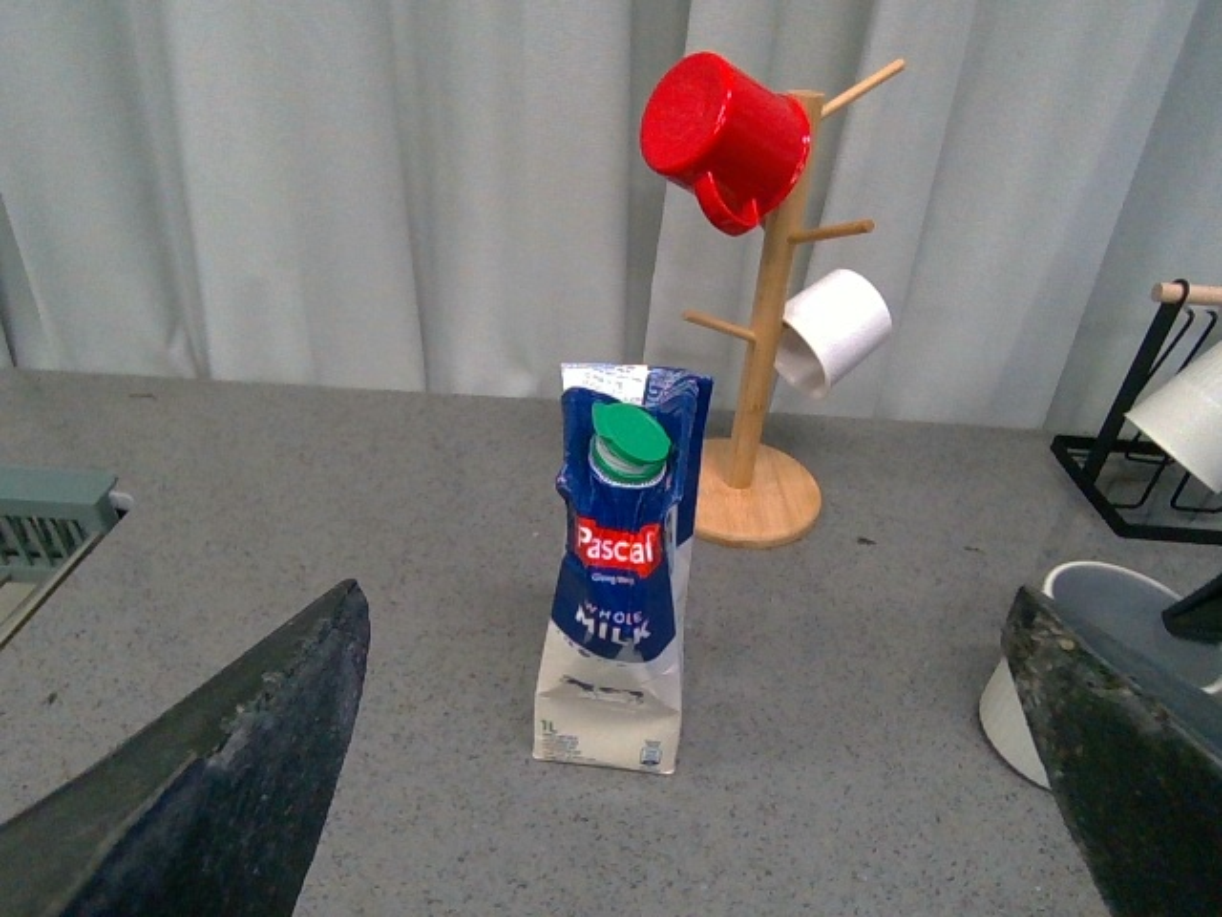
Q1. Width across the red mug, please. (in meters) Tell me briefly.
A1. 0.064 m

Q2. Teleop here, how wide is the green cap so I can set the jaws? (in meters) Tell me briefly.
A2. Maybe 0.031 m.

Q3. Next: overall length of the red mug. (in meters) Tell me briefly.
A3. That's around 0.091 m.

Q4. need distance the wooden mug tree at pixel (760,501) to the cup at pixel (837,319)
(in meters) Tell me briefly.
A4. Close to 0.147 m.

